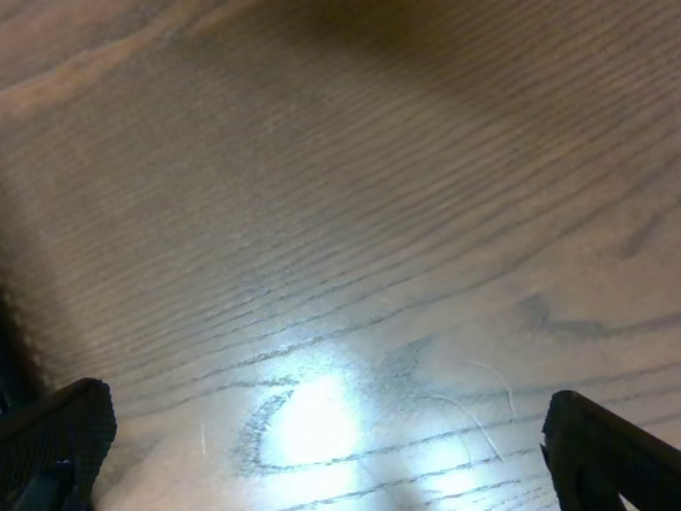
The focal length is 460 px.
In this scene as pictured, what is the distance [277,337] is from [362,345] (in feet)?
0.146

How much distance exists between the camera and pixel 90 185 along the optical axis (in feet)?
0.757

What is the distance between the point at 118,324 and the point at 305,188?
0.413 feet

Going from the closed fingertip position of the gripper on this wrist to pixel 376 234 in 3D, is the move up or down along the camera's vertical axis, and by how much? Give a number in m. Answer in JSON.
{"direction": "up", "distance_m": 0.045}

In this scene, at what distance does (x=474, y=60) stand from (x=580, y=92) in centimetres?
5.0

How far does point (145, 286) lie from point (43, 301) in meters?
0.060

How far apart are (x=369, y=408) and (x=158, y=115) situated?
184mm

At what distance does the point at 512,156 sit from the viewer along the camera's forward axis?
0.217 meters

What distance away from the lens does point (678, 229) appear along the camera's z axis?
0.219 meters

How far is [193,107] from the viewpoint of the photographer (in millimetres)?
221

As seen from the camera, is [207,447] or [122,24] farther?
[207,447]

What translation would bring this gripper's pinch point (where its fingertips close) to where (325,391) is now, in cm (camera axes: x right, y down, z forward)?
(-0.5, 3.7, 15.0)

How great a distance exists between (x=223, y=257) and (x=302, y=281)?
0.043 metres

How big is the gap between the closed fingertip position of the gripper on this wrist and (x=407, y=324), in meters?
0.145

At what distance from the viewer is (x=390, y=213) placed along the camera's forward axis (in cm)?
22.5

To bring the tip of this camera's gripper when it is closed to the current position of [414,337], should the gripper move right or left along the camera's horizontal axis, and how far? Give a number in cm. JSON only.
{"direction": "right", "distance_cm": 4.1}

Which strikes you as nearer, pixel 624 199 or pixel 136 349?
pixel 624 199

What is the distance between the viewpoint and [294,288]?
0.770ft

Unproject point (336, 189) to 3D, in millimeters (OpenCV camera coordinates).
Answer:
(-2, -32, 224)

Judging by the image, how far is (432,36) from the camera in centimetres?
20.9

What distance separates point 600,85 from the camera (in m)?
0.209

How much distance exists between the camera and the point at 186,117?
222mm

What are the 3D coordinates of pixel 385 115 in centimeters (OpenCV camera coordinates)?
(2.1, -6.6, 21.7)

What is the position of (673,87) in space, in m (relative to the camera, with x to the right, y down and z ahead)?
(0.148, -0.075, 0.208)

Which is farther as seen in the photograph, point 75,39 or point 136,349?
point 136,349
